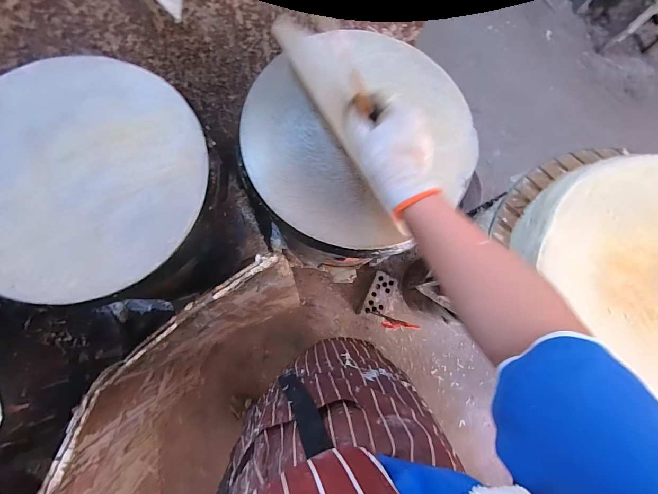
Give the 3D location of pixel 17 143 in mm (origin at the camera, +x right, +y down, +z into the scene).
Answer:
(-447, -149, 475)

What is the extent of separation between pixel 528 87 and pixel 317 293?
1.560 metres

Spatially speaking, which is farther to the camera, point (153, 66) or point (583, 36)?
point (583, 36)

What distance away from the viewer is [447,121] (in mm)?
569

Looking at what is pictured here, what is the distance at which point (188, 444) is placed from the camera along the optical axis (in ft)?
3.972

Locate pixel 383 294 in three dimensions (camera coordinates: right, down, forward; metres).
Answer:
(0.212, 0.185, 1.291)

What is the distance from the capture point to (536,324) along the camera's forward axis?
0.891 feet

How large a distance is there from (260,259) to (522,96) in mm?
1841

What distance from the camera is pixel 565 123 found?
66.05 inches

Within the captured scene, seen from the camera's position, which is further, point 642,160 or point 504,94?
point 504,94

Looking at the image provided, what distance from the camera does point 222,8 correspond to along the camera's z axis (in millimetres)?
644

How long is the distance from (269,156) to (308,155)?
0.198 ft

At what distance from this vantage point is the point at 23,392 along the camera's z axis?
55.4 cm

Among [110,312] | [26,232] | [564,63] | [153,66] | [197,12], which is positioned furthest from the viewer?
[564,63]

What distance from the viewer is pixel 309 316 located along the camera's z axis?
1335 millimetres

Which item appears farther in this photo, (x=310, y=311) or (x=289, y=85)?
(x=310, y=311)

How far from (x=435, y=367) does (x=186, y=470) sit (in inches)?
39.48

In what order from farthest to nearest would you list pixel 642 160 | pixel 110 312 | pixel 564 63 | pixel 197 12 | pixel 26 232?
pixel 564 63
pixel 110 312
pixel 197 12
pixel 642 160
pixel 26 232

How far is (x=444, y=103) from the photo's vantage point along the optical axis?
577 millimetres

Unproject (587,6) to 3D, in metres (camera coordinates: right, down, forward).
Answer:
(1.371, -1.276, 1.755)

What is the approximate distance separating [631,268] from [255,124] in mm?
631

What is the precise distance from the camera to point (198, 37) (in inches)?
27.19

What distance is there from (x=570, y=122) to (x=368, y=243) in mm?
1750
